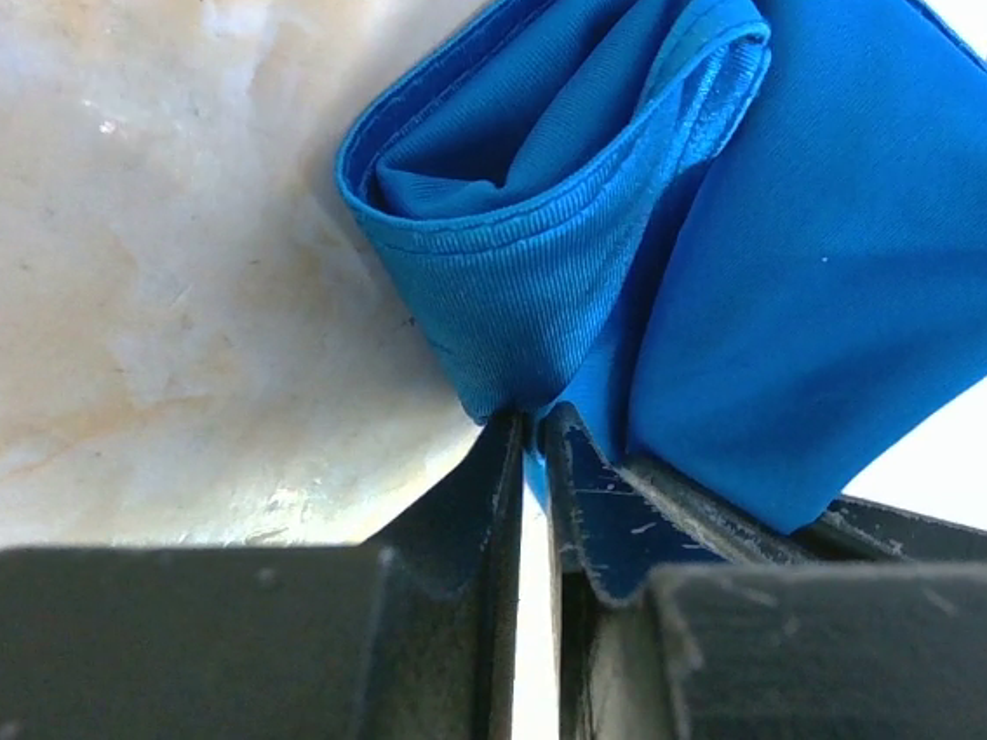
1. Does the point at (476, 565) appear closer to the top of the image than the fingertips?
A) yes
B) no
B
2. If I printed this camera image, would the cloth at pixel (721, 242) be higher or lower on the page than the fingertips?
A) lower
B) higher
B
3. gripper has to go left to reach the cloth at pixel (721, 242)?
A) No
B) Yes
A
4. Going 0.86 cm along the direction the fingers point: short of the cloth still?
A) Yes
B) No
A
